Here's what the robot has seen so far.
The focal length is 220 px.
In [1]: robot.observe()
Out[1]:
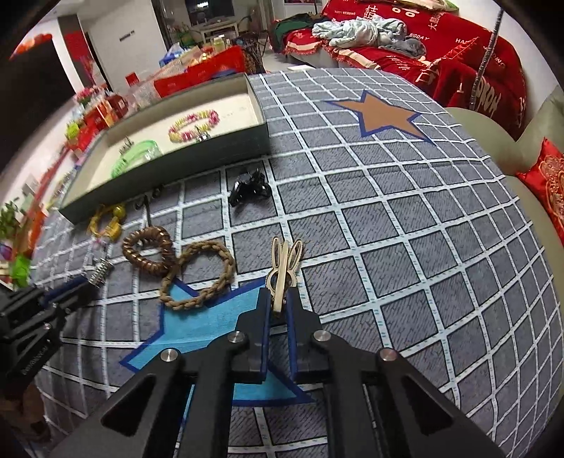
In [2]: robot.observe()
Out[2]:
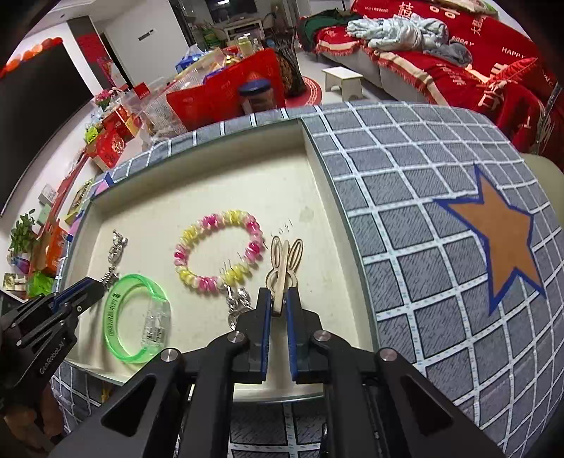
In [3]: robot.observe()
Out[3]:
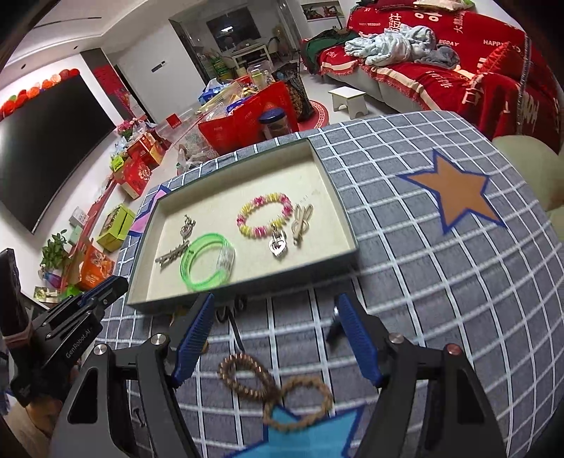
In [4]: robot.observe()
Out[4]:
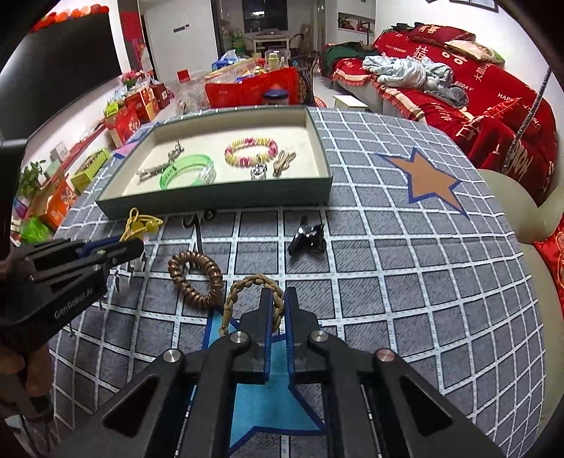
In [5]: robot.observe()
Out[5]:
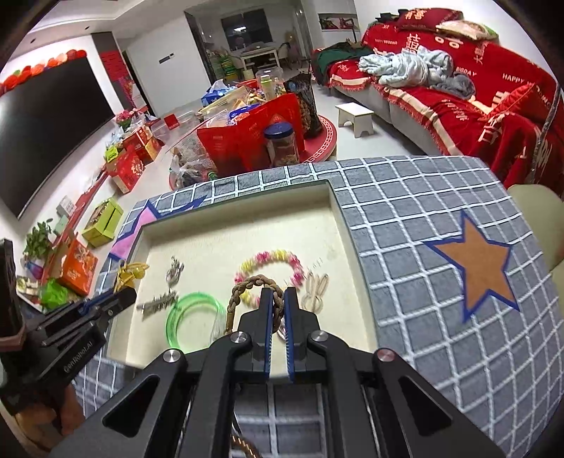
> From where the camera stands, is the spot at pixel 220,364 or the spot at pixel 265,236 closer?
the spot at pixel 220,364
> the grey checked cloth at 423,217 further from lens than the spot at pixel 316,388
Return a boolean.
true
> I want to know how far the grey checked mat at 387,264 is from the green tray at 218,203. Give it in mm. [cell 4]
177 mm
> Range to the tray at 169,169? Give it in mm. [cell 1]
190 mm
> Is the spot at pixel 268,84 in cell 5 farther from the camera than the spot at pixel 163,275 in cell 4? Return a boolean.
true
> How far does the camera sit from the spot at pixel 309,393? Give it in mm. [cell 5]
151 mm
